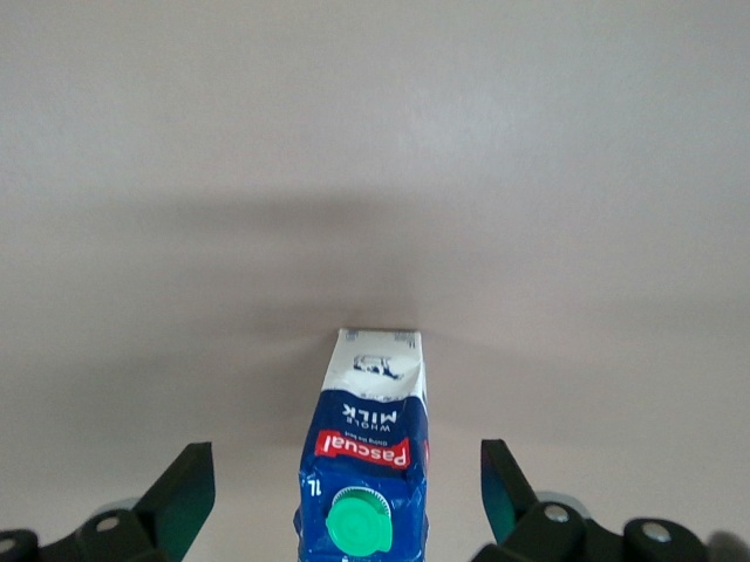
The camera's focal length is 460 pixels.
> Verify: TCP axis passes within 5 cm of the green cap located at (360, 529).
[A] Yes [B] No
[B] No
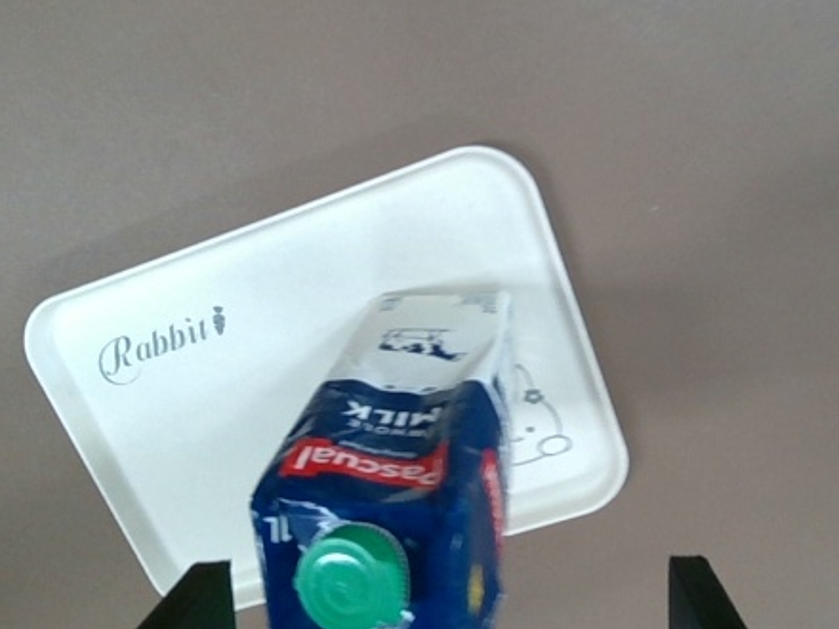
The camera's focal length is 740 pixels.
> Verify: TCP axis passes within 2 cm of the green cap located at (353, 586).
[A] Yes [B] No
[B] No
